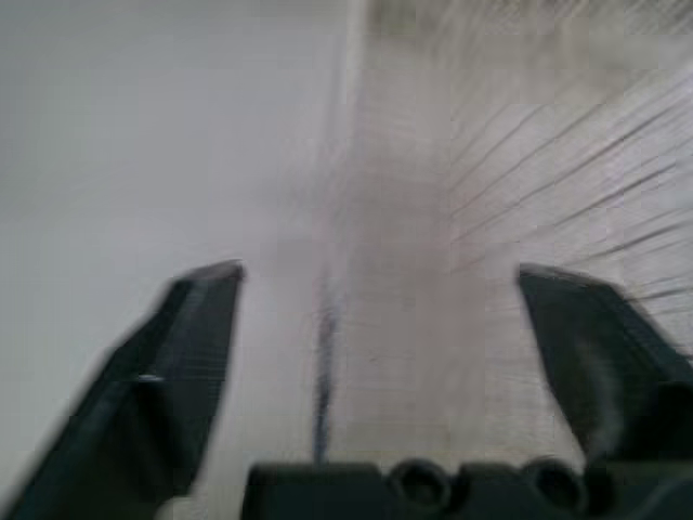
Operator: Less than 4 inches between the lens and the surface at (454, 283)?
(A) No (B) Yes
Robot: (A)
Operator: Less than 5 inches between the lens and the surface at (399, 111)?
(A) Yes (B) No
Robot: (B)
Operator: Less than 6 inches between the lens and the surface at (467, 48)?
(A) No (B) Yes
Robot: (A)
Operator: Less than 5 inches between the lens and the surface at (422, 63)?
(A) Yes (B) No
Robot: (B)
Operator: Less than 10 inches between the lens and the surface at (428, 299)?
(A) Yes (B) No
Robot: (A)
